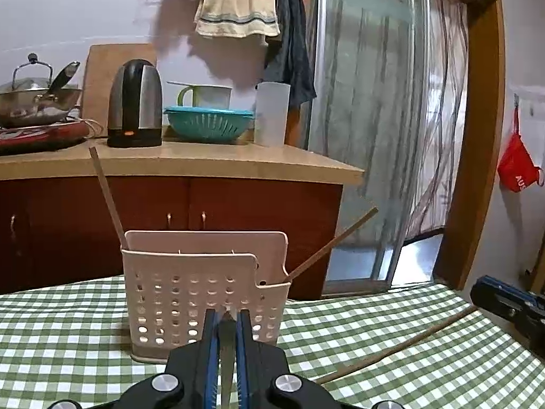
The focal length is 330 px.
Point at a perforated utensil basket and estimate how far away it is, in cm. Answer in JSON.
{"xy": [179, 274], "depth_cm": 32.1}
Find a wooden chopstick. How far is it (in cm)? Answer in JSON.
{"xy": [95, 157], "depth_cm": 26.3}
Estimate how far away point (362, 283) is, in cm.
180.0
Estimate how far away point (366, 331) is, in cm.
44.7
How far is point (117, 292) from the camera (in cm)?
52.2
